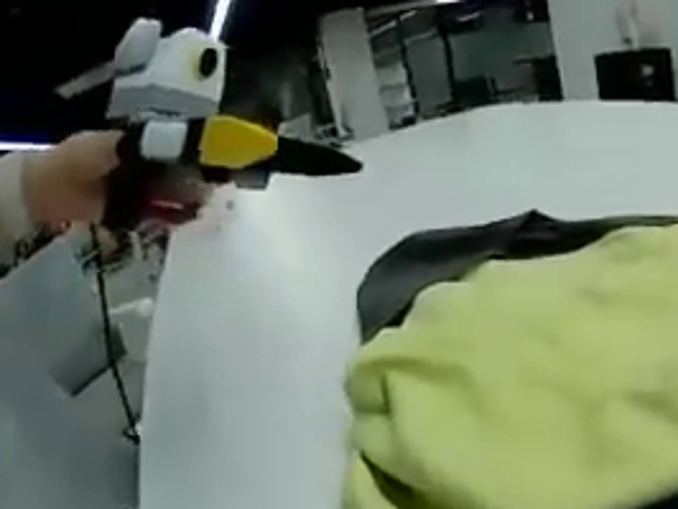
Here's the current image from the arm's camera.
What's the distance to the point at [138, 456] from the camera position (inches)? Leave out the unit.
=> 13.8
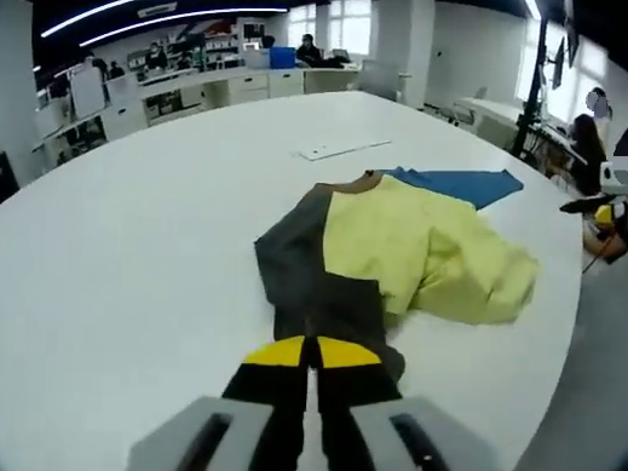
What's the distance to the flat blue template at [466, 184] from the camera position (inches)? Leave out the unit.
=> 18.4
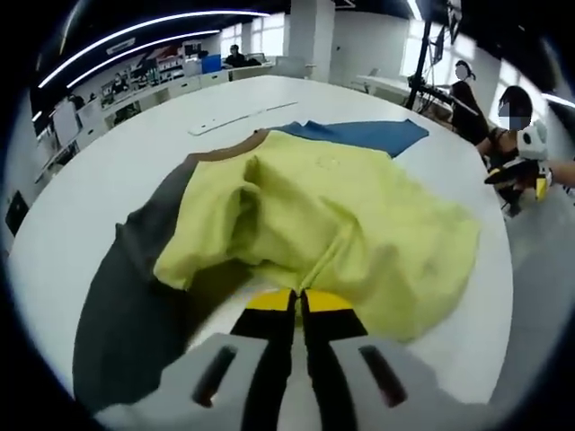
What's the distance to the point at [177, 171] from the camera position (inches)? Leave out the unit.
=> 7.6
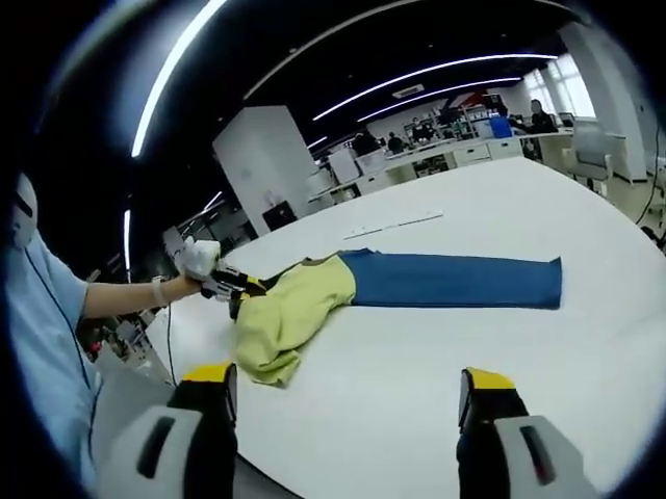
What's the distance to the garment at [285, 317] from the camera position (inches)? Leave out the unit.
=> 14.2
